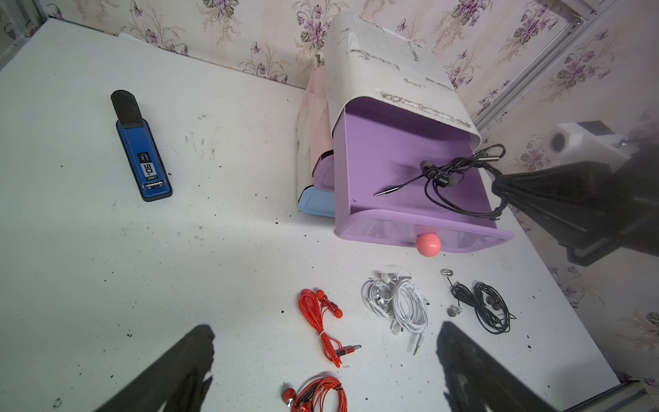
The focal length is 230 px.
Prompt: The pink knob at pixel x=429, y=243, left of the hand or right of it?
Response: right

Prompt: How far away along the pointing direction is the pink knob at pixel x=429, y=243 from the gripper fingertips, in centimeters?
Response: ~12.7 centimetres

